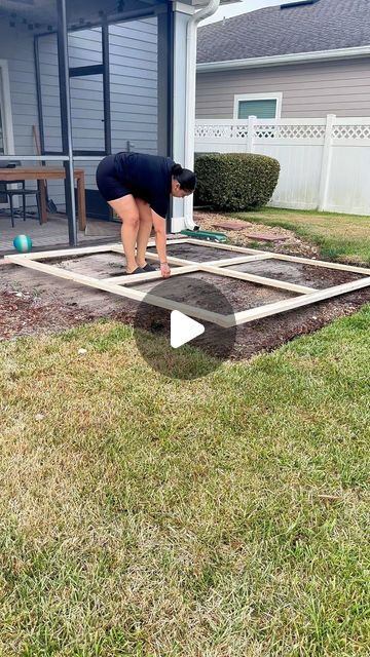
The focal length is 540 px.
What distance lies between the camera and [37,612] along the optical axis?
144 centimetres

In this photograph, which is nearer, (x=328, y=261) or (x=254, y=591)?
(x=254, y=591)

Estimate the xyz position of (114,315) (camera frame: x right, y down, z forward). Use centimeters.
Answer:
(-51, -9, 391)

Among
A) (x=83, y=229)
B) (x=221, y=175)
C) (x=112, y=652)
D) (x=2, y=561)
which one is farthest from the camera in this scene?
(x=221, y=175)

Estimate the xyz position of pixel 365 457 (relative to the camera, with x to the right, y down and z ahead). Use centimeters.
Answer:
(73, 52, 216)

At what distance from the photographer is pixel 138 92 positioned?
973cm

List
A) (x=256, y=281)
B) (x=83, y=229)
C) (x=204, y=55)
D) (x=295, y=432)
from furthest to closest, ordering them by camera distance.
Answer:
(x=204, y=55), (x=83, y=229), (x=256, y=281), (x=295, y=432)

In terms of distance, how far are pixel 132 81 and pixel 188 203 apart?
3325 mm

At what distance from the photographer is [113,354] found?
3125mm

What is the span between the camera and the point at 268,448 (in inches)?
87.5

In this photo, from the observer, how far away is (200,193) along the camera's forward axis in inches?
399

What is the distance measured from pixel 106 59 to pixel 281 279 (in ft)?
16.4

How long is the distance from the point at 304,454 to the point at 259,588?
0.75 metres

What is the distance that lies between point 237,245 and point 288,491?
5.36 metres

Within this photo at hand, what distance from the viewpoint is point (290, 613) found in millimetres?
1458

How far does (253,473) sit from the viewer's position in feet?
6.74

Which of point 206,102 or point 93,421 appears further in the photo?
point 206,102

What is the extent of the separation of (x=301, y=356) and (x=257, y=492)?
1390mm

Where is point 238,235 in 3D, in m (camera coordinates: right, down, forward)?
(0.78, -1.34, 7.70)

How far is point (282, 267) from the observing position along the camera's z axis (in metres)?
5.69

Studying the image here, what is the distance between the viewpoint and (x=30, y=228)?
774 cm

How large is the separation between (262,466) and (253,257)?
3978 millimetres
